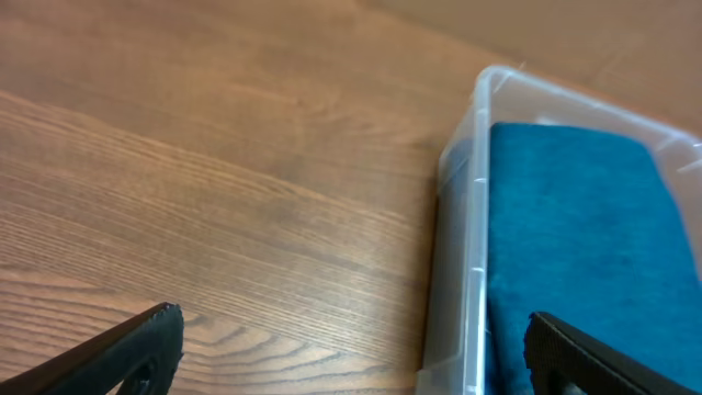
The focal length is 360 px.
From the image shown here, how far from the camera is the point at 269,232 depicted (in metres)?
0.373

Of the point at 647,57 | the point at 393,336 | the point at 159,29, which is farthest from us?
the point at 647,57

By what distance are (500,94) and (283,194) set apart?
0.859 feet

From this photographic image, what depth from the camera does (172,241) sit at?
34.6 cm

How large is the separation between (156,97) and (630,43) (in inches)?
27.70

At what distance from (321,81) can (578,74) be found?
0.468m

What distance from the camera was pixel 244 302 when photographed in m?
0.337

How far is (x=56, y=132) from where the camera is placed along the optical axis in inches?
14.45

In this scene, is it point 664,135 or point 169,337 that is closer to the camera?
point 169,337

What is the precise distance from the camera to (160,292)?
324mm

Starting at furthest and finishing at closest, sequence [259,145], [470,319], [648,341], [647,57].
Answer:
[647,57], [259,145], [648,341], [470,319]

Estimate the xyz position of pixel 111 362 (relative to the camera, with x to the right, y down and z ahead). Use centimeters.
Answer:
(-4.7, 3.2, 6.9)

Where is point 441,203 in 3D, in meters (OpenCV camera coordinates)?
(0.104, 0.006, 0.418)

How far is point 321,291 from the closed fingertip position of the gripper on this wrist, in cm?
27.2

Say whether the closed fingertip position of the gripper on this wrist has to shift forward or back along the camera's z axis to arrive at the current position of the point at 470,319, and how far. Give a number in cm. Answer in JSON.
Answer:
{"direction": "forward", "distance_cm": 14.9}

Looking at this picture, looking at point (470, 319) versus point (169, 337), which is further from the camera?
point (470, 319)

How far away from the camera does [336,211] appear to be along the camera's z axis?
402 mm

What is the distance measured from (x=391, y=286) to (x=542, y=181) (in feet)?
0.595

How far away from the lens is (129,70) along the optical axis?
0.422m

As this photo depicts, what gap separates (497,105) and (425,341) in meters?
0.268

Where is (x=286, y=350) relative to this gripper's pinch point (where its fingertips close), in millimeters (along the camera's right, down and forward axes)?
(-59, 106, 231)

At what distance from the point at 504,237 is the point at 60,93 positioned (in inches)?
18.98

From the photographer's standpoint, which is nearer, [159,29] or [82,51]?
[82,51]

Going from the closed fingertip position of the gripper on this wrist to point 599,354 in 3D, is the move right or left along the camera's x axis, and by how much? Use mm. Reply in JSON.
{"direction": "right", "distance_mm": 49}

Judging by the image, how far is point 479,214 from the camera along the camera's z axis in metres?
0.285

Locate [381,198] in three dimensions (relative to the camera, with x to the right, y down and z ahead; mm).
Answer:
(34, 0, 425)

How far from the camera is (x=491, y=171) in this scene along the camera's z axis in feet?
1.111
